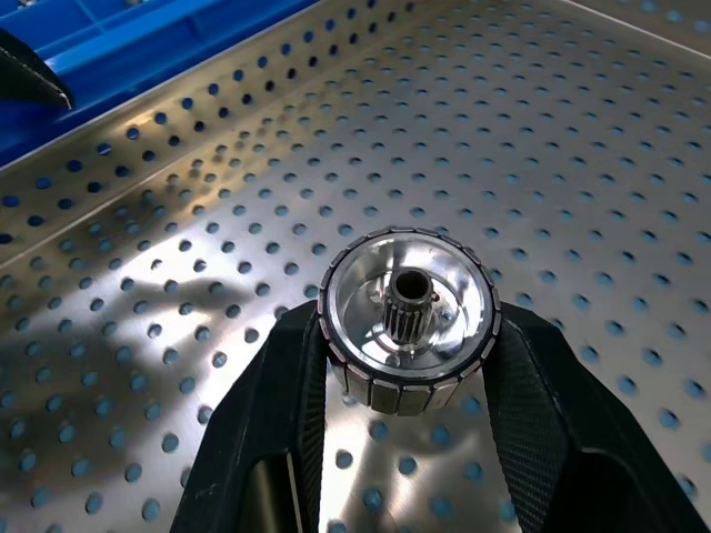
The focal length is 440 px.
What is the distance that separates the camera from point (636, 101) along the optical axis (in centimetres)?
21.7

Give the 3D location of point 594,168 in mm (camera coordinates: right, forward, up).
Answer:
(113, 199, 45)

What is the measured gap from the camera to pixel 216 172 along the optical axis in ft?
0.749

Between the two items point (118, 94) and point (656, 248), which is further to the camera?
point (118, 94)

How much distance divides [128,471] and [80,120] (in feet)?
0.518

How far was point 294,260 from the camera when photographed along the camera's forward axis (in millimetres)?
193

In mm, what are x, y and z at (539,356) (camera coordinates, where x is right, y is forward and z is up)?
(31, 72, -15)

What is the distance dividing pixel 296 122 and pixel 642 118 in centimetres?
17.6

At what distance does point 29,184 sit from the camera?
0.197 m

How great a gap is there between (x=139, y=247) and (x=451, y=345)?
0.172 metres

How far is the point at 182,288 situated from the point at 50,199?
0.082 metres

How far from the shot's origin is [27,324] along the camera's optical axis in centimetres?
18.8

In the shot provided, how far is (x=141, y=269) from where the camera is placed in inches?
7.86

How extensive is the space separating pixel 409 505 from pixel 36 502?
129 millimetres

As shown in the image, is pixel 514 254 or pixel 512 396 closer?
pixel 512 396

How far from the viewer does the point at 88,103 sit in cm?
20.3

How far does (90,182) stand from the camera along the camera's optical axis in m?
0.213

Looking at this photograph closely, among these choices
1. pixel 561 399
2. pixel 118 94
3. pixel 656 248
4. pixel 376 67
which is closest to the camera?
pixel 561 399

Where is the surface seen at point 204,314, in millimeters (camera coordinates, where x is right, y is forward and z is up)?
(-61, 184, -21)

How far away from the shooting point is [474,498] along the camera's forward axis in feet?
0.453

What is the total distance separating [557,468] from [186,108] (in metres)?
0.224

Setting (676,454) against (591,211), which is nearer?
(676,454)

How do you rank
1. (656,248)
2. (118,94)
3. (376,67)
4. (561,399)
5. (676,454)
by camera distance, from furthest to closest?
(376,67)
(118,94)
(656,248)
(676,454)
(561,399)
